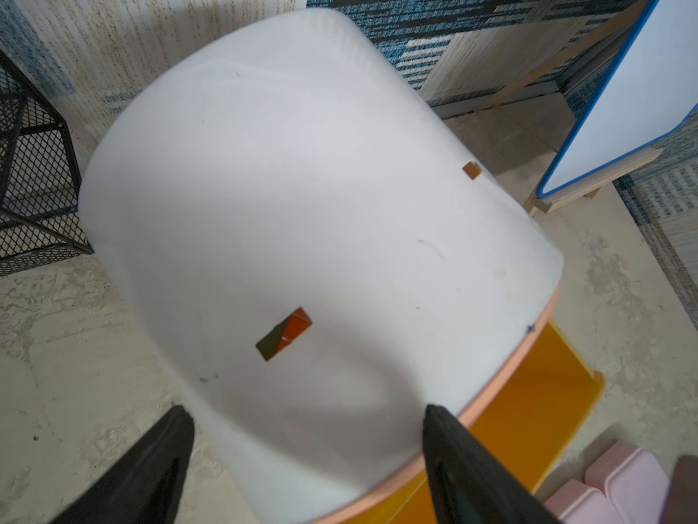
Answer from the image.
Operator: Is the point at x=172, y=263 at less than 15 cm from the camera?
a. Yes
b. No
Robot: a.
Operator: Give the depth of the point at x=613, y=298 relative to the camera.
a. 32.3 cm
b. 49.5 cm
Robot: b.
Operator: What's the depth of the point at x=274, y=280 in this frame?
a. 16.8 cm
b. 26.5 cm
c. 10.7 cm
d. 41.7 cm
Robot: c.
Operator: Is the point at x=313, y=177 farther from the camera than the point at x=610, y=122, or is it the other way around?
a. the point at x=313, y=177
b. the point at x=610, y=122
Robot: b.
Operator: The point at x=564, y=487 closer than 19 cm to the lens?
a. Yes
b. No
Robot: b.
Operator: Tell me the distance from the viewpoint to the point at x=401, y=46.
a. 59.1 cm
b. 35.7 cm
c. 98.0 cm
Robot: b.
